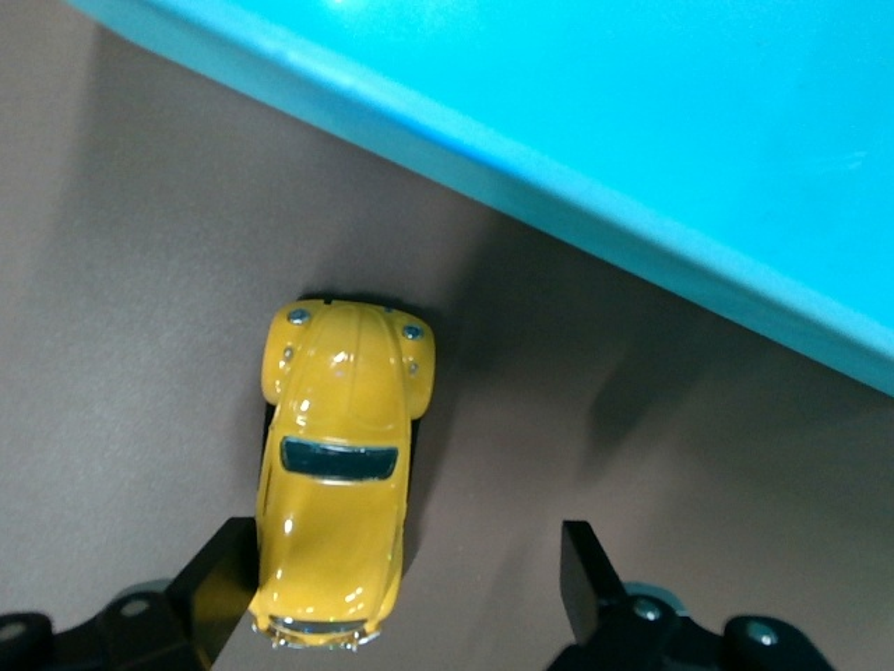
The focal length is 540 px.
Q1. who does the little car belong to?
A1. i can't tell who owns it from the photo.

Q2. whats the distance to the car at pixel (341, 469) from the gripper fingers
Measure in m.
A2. 0.038

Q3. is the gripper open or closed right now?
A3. it's open

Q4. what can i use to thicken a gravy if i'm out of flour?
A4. cornstarch mixed with cold water

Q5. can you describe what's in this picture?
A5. a shiny yellow toy car sits on a grayish surface near two black gripper fingers, with the edge of a bright blue object at the upper right.

